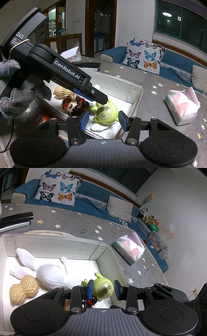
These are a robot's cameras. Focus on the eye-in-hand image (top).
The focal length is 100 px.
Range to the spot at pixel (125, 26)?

166.1 centimetres

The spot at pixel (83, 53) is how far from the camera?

260.8 centimetres

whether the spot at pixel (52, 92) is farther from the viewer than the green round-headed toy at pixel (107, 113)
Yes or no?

yes

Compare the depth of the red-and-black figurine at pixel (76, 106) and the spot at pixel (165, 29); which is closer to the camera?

the red-and-black figurine at pixel (76, 106)

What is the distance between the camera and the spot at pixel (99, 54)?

319.5 centimetres

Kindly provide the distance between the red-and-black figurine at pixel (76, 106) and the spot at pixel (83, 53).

269.4 centimetres

